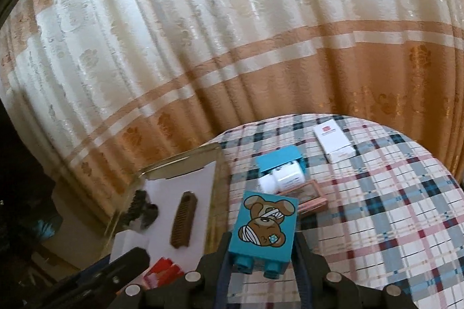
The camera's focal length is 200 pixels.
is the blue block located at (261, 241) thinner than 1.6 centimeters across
Nope
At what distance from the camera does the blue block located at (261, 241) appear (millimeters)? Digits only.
99
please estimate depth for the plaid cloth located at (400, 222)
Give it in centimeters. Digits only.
18.3
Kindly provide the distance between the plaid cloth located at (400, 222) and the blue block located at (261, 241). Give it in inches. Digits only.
6.8
